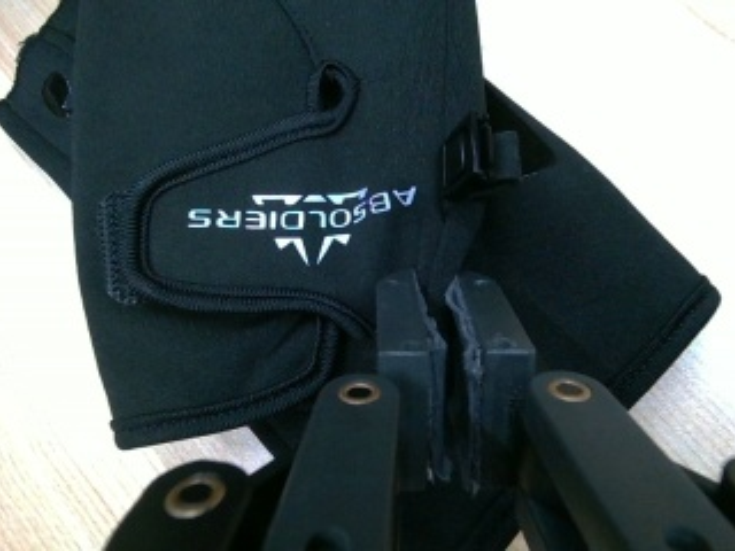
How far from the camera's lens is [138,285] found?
0.08m

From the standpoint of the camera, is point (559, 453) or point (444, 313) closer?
point (559, 453)

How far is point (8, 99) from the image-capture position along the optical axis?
0.14 meters

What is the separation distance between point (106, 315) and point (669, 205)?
0.12m

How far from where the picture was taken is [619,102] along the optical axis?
124 mm

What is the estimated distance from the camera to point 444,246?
93 mm

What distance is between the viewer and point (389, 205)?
0.09 m

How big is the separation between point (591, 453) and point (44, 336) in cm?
13.9

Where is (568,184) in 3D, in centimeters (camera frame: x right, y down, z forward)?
(4.7, -2.1, 11.6)

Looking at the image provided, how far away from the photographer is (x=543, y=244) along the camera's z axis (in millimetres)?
106

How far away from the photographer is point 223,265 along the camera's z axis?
0.09m

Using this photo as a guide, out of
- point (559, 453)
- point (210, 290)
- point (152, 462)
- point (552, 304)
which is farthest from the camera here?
point (152, 462)

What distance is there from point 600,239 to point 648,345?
26mm

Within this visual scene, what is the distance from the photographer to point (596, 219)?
113mm

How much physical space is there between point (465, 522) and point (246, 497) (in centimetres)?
4.8

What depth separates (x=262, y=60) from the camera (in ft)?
0.32

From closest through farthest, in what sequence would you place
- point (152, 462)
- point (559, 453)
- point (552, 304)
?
point (559, 453)
point (552, 304)
point (152, 462)

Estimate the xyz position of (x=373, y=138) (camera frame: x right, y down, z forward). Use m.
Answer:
(0.001, -0.025, 0.093)

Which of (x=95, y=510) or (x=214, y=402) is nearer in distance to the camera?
(x=214, y=402)

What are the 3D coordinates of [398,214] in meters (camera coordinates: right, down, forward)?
(0.006, -0.011, 0.092)

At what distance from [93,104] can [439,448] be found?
0.09m

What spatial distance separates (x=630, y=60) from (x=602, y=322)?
7.0 cm
